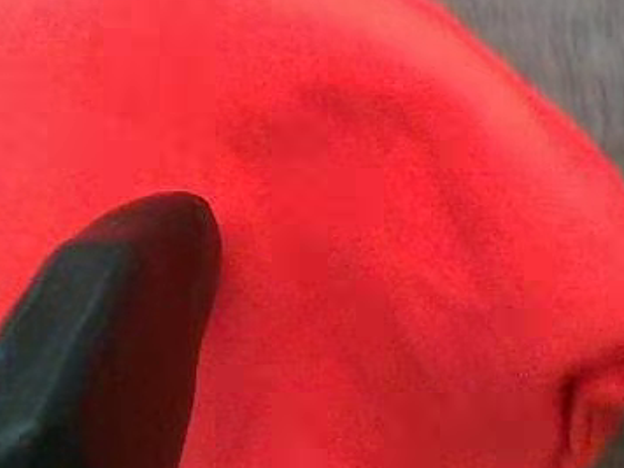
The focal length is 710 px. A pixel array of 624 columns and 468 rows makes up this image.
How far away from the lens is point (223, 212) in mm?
110

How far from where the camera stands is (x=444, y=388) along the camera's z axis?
96 mm

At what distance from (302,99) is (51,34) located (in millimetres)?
49

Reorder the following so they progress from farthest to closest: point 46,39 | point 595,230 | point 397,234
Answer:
point 46,39 > point 397,234 > point 595,230

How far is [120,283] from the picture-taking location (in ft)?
0.232

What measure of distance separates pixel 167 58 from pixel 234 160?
1.9 cm

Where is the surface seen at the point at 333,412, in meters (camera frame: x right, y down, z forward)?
(0.003, 0.027, 0.108)

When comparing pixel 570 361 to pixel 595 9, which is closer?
pixel 570 361

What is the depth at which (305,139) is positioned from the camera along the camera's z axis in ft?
0.340

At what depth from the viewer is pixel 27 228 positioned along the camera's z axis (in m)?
0.125

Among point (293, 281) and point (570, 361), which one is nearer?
point (570, 361)

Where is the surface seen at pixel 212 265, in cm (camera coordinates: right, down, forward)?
(-1.3, 0.4, 9.7)

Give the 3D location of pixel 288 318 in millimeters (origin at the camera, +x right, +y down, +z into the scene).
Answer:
(-4, 13, 109)

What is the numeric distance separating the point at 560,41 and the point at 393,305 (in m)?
0.072

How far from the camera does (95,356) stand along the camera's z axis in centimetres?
6.3

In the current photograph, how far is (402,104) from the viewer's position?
93mm

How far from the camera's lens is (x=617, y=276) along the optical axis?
75 mm

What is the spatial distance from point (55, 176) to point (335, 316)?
54mm

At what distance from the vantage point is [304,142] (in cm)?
10.4

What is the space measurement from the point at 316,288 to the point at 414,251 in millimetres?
18

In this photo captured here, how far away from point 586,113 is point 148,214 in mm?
82

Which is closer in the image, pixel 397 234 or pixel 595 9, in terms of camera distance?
pixel 397 234

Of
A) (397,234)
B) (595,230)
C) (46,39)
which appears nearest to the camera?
(595,230)
